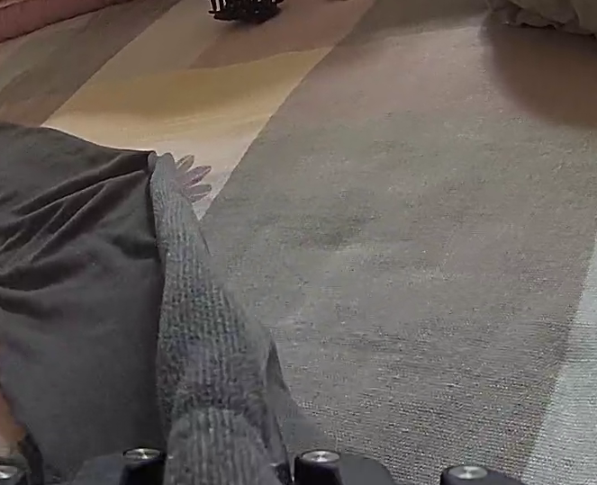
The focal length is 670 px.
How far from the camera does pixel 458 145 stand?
36.8cm

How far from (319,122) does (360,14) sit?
185 mm

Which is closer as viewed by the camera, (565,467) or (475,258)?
(565,467)

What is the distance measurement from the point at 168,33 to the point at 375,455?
0.630 meters

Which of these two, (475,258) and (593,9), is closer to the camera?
(475,258)

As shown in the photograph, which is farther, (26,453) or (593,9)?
(593,9)

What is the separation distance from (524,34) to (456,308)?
249mm

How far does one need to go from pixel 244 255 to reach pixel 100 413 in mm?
117

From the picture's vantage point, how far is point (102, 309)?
382 millimetres

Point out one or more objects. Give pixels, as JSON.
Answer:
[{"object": "ribbed waistband", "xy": [211, 373]}]

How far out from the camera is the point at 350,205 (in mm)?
364

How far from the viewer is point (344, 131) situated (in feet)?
1.390

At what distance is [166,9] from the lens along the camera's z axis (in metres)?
0.846

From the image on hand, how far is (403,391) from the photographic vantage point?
25.7 cm

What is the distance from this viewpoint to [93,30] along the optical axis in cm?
93.9

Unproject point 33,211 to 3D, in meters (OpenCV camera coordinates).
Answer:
(-0.221, -0.028, 0.530)

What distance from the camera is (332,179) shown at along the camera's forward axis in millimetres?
390

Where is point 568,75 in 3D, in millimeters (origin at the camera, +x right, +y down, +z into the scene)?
(166, -102, 378)
